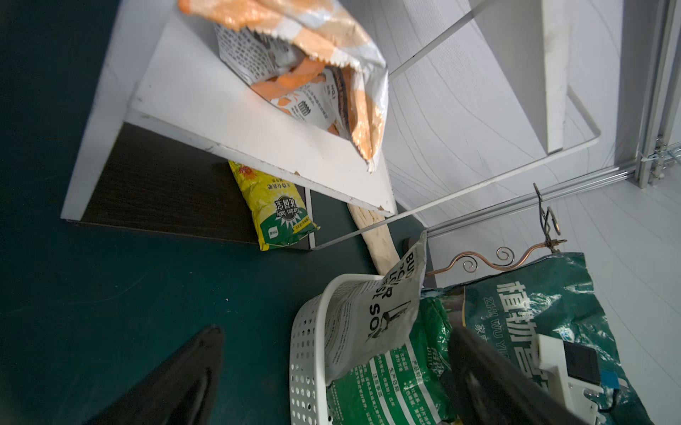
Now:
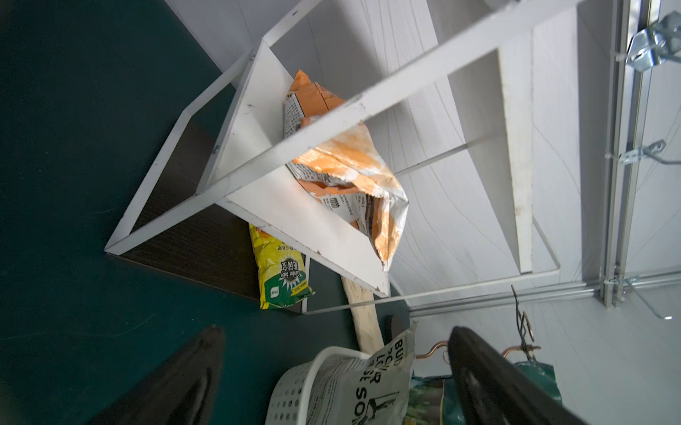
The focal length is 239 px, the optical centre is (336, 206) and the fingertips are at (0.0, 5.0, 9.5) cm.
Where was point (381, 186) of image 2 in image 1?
[344, 49]
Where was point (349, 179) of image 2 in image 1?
[287, 36]
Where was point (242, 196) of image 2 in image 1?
[162, 107]
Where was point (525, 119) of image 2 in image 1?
out of view
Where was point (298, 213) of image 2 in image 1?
[261, 129]
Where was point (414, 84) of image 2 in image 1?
out of view
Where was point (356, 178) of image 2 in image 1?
[299, 35]
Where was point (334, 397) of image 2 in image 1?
[349, 318]
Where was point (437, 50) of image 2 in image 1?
out of view
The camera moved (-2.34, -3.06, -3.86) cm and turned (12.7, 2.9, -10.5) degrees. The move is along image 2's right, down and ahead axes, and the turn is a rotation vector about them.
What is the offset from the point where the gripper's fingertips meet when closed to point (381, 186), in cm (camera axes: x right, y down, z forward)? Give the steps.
Match in image 1: (344, 49)
Lens distortion: small
Without the rotation = (344, 49) rotated by (-12.7, -2.9, 10.5) degrees = (353, 119)
Parallax in y = 119 - 186 = -67 px
Pixels from centre = 119 - 206 = -87 px
Depth = (focal length * move down - pixels from centre * move ahead) / parallax = (239 * (-3.06) - (-87) * (-3.86)) / (-67) = (-731.34 - 335.82) / (-67) = -1067.16 / (-67) = 15.9 cm
Right of the camera = (x - centre x) * depth / focal length = (381 - 336) * 15.9 / 239 = 3.0 cm
Down from the camera = (y - centre y) * depth / focal length = (186 - 206) * 15.9 / 239 = -1.3 cm
Offset = (right, down, depth) - fingertips = (3.0, -1.3, 15.9) - (0.0, 5.0, 9.5) = (3.0, -6.3, 6.4) cm
Would the fingertips close on that exact spot? no
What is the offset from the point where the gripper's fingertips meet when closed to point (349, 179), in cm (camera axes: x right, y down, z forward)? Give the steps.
Match in image 1: (287, 36)
Lens distortion: small
Without the rotation = (287, 36) rotated by (-12.7, -2.9, 10.5) degrees = (305, 99)
Parallax in y = 99 - 179 = -80 px
Pixels from centre = 99 - 206 = -107 px
Depth = (focal length * move down - pixels from centre * move ahead) / parallax = (239 * (-3.06) - (-107) * (-3.86)) / (-80) = (-731.34 - 413.02) / (-80) = -1144.36 / (-80) = 14.3 cm
Right of the camera = (x - centre x) * depth / focal length = (349 - 336) * 14.3 / 239 = 0.8 cm
Down from the camera = (y - centre y) * depth / focal length = (179 - 206) * 14.3 / 239 = -1.6 cm
Offset = (right, down, depth) - fingertips = (0.8, -1.6, 14.3) - (0.0, 5.0, 9.5) = (0.8, -6.6, 4.8) cm
Would the fingertips close on that exact spot? no
